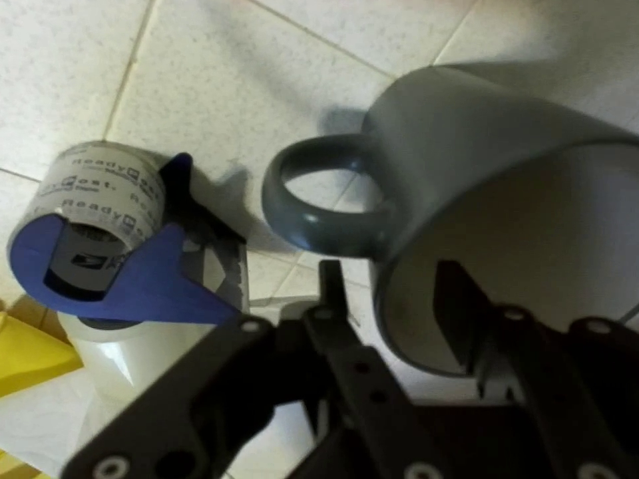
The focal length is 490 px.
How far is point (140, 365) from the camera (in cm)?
21.8
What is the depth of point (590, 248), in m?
0.174
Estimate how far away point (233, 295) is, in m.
0.208
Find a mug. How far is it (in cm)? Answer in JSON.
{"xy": [539, 221], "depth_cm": 18.8}
